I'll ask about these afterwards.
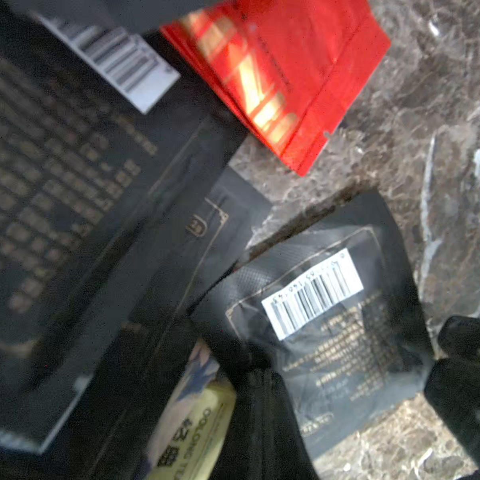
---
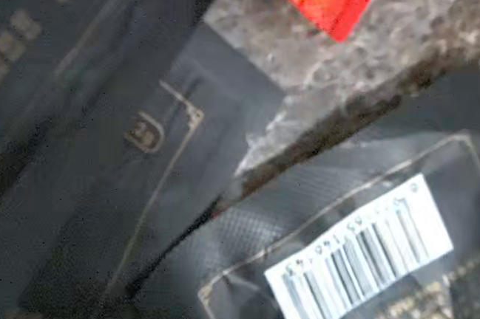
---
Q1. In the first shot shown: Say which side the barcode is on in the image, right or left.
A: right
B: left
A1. A

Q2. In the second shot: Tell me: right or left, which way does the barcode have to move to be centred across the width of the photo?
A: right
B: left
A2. B

